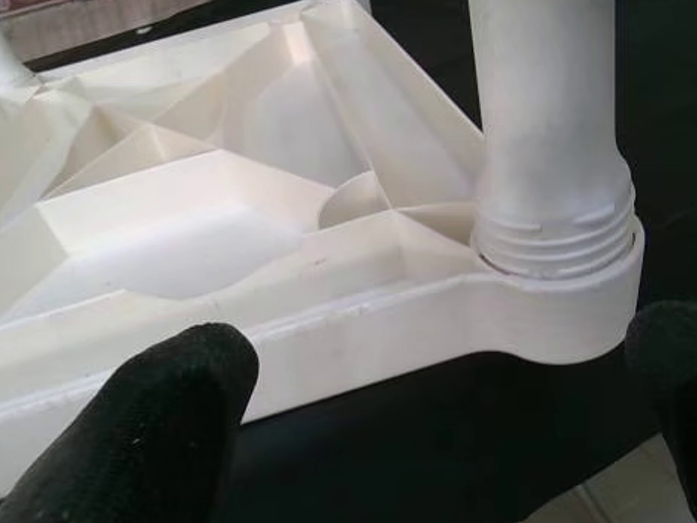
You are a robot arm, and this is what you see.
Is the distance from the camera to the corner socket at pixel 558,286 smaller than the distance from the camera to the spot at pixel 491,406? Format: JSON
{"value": true}

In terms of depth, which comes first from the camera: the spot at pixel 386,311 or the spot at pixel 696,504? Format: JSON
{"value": "spot at pixel 696,504"}

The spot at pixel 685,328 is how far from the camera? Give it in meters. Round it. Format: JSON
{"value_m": 0.09}

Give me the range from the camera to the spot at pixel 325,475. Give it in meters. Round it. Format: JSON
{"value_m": 0.21}

